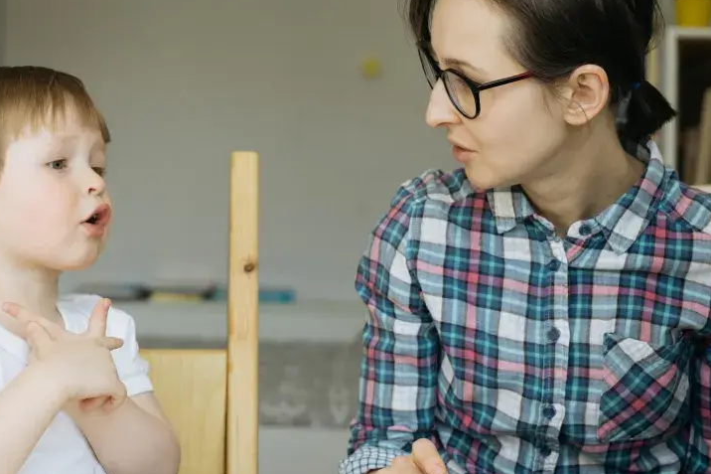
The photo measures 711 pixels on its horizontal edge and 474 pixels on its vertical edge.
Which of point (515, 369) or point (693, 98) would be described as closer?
point (515, 369)

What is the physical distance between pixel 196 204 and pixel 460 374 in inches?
125

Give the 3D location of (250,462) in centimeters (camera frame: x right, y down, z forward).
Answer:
(-9, 20, 93)

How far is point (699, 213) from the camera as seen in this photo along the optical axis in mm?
1049

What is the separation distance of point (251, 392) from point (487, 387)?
0.26 metres

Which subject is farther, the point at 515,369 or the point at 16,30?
the point at 16,30

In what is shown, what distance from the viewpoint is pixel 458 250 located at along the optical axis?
1091mm

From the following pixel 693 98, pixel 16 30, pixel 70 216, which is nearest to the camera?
pixel 70 216

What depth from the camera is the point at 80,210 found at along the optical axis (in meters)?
0.90

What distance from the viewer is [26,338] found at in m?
0.83

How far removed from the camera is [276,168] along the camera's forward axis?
13.5ft

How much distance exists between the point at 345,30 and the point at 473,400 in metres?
3.23

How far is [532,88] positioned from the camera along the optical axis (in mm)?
998

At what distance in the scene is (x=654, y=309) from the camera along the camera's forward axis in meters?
1.04

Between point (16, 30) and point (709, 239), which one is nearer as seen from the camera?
point (709, 239)

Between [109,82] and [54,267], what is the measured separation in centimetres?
334

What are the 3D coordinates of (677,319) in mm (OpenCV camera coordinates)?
(317, 81, 1038)

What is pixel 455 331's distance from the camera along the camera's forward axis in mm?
1082

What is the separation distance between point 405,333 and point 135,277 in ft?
10.5

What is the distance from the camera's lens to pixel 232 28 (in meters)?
4.12

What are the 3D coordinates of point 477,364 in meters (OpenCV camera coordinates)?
(0.12, 0.13, 1.07)

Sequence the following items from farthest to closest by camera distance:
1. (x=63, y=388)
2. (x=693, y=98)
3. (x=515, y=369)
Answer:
(x=693, y=98), (x=515, y=369), (x=63, y=388)

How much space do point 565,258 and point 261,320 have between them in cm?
265
